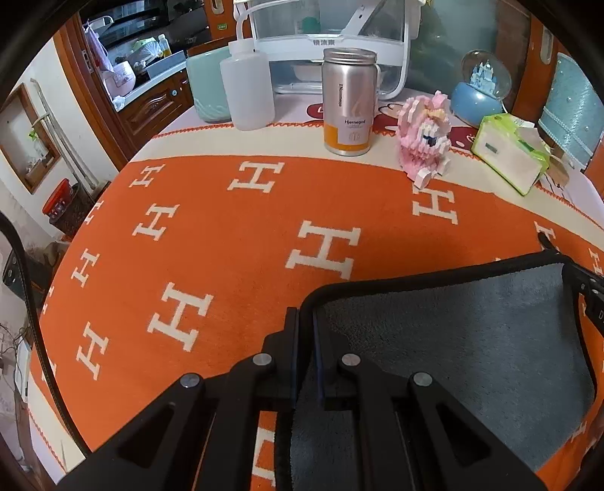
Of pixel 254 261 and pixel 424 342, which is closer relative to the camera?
pixel 424 342

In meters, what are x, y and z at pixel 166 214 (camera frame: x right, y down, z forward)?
(-0.138, -0.043, 0.208)

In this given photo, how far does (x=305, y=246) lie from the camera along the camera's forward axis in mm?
173

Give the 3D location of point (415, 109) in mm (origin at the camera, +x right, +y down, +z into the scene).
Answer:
(93, -119, 144)

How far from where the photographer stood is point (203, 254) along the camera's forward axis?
17.7 centimetres

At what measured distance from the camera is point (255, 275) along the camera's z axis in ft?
0.538

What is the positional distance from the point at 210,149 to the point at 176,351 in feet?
0.788

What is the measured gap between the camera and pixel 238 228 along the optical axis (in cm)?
18.7

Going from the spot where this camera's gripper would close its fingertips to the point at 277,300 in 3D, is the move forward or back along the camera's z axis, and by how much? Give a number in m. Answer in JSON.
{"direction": "forward", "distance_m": 0.022}

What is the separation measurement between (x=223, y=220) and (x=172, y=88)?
1.405 meters

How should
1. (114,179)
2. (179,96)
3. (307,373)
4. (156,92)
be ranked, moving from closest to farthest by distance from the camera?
(307,373) → (114,179) → (156,92) → (179,96)

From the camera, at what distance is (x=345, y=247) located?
17.0 cm

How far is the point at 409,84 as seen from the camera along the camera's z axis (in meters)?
0.380

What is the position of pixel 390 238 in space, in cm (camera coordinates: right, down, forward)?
(7.0, -1.3, 17.0)

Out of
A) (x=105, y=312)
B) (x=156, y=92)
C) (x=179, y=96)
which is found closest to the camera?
(x=105, y=312)

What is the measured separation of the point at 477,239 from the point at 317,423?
7.51 inches

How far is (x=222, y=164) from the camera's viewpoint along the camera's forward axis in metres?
0.239

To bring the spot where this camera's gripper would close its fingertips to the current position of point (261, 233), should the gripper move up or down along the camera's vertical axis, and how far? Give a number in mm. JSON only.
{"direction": "up", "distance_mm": 52}

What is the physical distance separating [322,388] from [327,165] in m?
0.204

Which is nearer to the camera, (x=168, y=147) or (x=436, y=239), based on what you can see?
(x=436, y=239)

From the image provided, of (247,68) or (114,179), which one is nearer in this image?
(247,68)

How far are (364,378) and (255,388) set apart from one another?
3.4cm

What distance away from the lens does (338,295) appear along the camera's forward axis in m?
0.137

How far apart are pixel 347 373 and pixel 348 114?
0.212m

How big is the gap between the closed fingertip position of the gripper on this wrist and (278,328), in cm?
2.2

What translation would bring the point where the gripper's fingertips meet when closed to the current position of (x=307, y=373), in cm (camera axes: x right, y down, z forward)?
(0.4, 2.9, -1.6)

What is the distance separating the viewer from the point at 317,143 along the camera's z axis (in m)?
0.243
